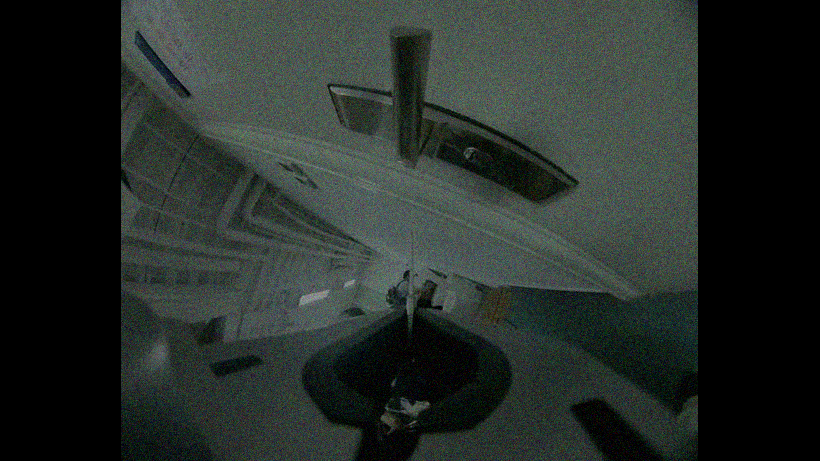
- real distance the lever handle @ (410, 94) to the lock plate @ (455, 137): 96 millimeters
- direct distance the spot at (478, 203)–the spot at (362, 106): 253 millimeters
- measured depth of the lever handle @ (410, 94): 89 millimeters
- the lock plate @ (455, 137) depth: 168 millimeters
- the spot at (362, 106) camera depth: 168 millimeters
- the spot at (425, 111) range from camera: 153 millimeters
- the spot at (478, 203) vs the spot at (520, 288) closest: the spot at (478, 203)
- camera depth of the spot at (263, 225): 1190 millimeters
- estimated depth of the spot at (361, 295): 4579 millimeters
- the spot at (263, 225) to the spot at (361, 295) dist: 3922 millimeters
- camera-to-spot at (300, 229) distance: 1843 millimeters
